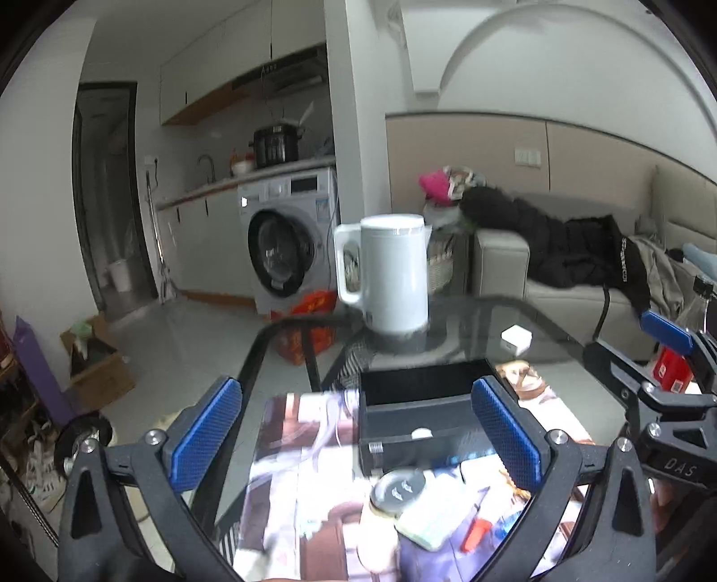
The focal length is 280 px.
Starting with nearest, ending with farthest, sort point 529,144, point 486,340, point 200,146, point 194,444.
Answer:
point 194,444 → point 486,340 → point 529,144 → point 200,146

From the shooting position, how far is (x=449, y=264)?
1.14m

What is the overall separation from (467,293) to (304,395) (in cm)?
115.7

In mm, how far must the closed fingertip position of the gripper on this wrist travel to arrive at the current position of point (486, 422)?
66

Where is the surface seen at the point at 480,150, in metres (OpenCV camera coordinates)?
(0.739, -0.880, 1.357)

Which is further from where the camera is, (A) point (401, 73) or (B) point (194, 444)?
(A) point (401, 73)

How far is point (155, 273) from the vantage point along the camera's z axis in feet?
6.35

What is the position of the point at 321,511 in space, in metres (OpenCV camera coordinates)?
(-0.036, 0.221, 0.219)

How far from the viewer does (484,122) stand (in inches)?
50.27

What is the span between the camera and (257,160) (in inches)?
53.83

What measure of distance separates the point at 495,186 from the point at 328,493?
1692 mm

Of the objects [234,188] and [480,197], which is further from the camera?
[234,188]

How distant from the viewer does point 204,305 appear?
1.93 meters

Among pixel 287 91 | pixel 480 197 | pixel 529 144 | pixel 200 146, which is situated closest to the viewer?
pixel 480 197

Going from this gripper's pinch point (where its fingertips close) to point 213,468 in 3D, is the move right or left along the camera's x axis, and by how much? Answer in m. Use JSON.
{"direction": "left", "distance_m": 0.181}

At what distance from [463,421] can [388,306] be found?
11.23 inches

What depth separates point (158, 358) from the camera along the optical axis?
125.0 centimetres

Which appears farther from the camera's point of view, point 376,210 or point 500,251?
point 376,210

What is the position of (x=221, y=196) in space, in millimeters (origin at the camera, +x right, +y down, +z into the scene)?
(-879, -659, 1550)

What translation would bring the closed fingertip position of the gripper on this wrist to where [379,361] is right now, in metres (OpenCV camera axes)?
(0.041, 0.078, 0.346)

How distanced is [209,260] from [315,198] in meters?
1.08

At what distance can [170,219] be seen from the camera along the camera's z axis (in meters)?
1.83

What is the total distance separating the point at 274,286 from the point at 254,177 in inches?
25.12

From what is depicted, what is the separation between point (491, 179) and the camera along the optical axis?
139.7cm

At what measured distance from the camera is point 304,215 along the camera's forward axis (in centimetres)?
129.4

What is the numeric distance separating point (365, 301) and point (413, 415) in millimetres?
289

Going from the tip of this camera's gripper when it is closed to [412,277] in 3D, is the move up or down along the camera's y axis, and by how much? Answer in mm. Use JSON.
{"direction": "up", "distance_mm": 75}
